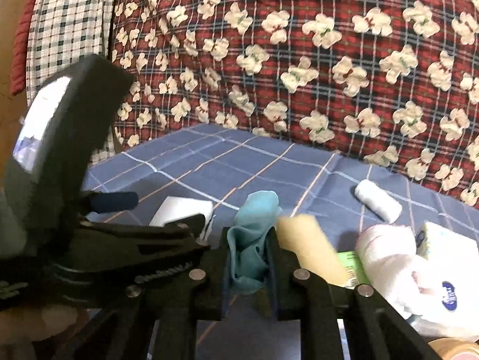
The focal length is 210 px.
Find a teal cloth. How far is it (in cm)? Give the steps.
Pixel: (252, 238)
Edge pixels: (226, 237), (265, 244)
Apparent size = sqrt((265 - 226)^2 + (244 - 237)^2) = 40 px
Actual size ≈ 2.1 cm
Depth = focal length * actual size / apparent size = 210 * 2.1 / 40 = 11.0 cm
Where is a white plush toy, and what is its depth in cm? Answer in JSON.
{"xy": [391, 262], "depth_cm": 11.4}
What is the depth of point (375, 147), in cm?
37.3
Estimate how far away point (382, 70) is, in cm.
28.9
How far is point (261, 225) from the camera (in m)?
0.11
